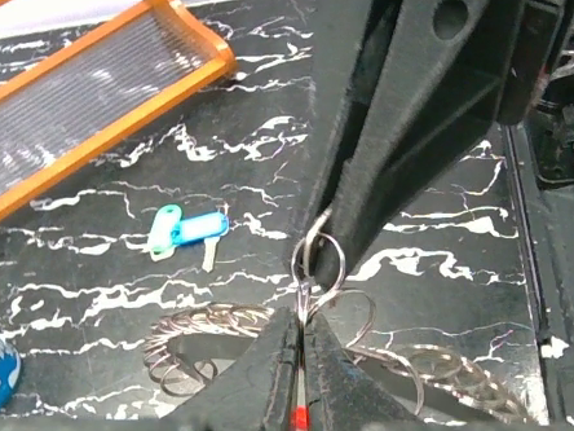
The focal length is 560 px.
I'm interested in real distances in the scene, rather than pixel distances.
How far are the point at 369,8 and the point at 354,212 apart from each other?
51 mm

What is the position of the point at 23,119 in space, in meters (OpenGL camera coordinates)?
(-0.273, 0.098, -0.598)

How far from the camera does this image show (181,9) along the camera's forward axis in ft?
1.928

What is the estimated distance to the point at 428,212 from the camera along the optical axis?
0.420 m

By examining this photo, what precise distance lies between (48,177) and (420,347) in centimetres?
36.1

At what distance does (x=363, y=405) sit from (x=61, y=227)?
0.473 meters

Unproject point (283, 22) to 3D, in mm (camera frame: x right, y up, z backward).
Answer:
(-3, 206, -617)

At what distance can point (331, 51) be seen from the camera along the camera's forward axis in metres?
0.143

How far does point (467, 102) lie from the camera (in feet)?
0.533

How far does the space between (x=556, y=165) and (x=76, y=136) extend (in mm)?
438

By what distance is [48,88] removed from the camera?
0.620m

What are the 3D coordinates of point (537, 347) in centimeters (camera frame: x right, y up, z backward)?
(15.9, -8.4, -34.2)

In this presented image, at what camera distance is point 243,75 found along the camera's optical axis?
57.5 cm

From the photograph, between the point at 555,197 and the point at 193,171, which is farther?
the point at 193,171

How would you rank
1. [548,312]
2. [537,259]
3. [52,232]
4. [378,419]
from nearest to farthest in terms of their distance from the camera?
1. [378,419]
2. [548,312]
3. [537,259]
4. [52,232]

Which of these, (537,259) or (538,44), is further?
(537,259)

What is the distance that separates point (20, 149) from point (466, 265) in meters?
0.445

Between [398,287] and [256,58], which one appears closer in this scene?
[398,287]

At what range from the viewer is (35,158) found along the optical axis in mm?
566

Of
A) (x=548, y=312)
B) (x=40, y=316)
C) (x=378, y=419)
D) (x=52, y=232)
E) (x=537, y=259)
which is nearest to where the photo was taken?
(x=378, y=419)

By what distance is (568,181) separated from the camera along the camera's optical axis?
406mm

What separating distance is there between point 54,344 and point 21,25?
49.2cm

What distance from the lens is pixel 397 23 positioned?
139mm
